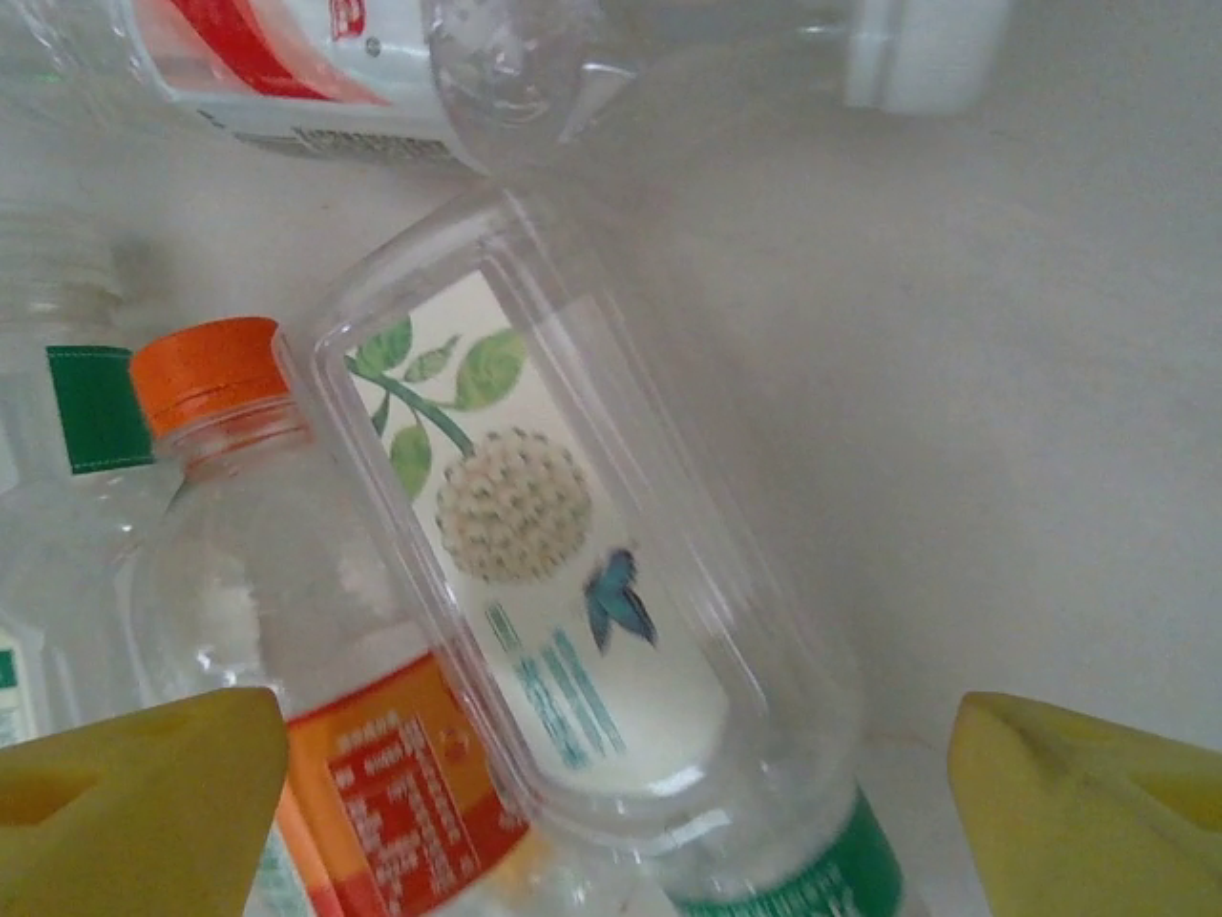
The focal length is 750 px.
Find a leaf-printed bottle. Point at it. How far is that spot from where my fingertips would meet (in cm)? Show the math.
Where the fingertips would meet: pixel (618, 727), depth ≈ 9.4 cm
Leaf-printed bottle: pixel (663, 696), depth ≈ 10.3 cm
Forward = object depth − fingertip depth = 10.3 − 9.4 = 0.9 cm
Right of the fingertips ≈ 0.6 cm
Down from the fingertips ≈ -0.1 cm
Distance = √(forward² + right² + down²) = √(0.9² + 0.6² + (-0.1)²) = 1.1 cm
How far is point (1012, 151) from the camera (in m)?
0.131
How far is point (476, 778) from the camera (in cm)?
13.5
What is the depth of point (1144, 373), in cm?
13.1
